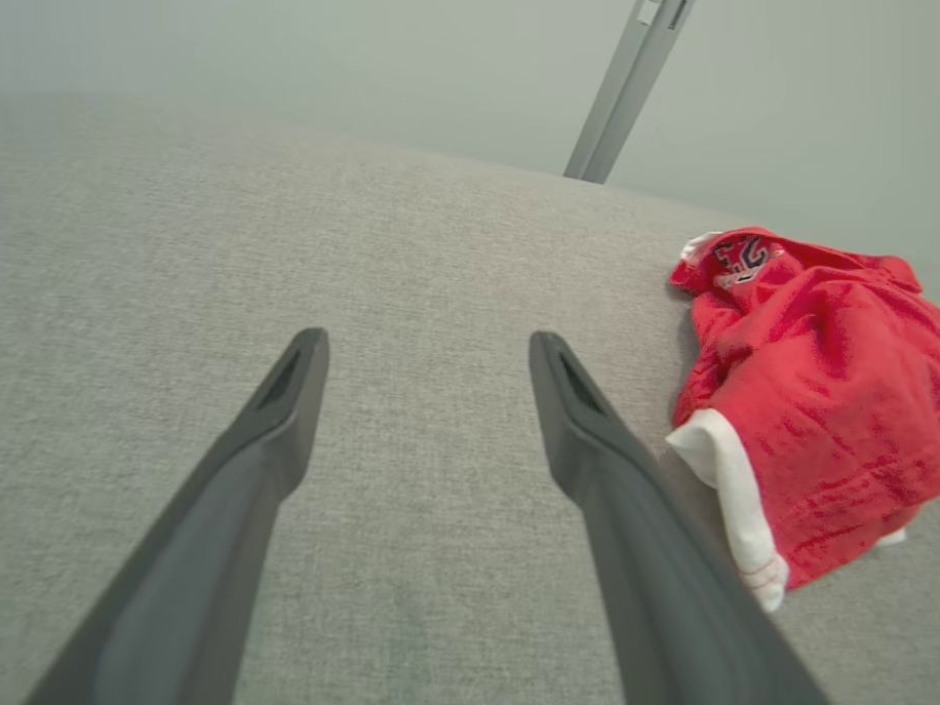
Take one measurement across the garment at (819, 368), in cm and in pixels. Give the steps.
Real size ≈ 16.2 cm
Opposite edges: (743, 228), (905, 526)
Size in pixels = sqrt((905 - 743)^2 + (526 - 228)^2) = 339 px
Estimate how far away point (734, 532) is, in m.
0.17
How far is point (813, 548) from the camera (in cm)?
18.3
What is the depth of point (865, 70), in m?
0.65
